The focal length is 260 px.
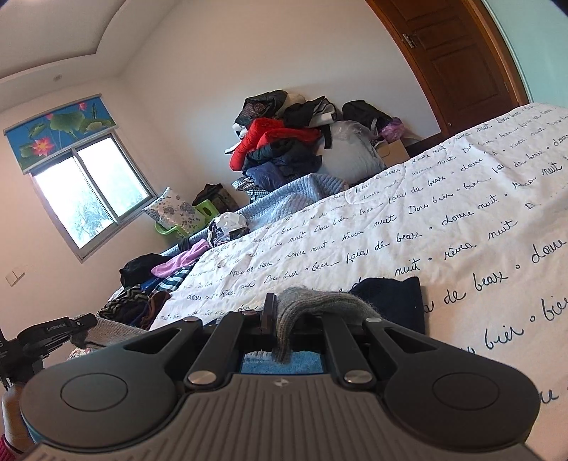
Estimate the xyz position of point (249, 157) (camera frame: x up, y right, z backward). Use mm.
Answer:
(568, -234, -1863)

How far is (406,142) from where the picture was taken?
1969 mm

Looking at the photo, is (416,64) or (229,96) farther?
(229,96)

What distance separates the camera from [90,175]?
2.008 metres

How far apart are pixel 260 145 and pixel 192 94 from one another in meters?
1.332

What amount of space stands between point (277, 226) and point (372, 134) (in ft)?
4.959

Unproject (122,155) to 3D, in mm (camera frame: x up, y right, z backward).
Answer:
(869, -1705, -2386)

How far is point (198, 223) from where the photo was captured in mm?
2429

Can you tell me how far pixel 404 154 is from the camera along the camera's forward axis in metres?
1.759

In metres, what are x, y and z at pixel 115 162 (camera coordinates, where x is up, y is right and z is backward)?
(0.771, -1.732, -2.301)

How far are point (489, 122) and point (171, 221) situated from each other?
7.821ft

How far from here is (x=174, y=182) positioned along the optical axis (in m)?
2.818

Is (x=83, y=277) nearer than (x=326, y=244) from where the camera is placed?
No

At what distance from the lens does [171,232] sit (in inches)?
88.43

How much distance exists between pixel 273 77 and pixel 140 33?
174.2cm

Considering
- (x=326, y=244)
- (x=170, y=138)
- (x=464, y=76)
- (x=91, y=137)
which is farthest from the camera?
(x=170, y=138)

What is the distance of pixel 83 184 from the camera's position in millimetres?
1958

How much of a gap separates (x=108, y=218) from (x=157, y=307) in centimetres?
196.1

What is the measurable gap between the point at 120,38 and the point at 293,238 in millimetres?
3080

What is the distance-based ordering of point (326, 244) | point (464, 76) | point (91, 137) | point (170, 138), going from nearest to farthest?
1. point (326, 244)
2. point (464, 76)
3. point (91, 137)
4. point (170, 138)

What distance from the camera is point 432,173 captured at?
43.5 centimetres

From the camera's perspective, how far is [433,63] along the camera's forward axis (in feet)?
5.205

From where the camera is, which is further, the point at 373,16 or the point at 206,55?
the point at 206,55
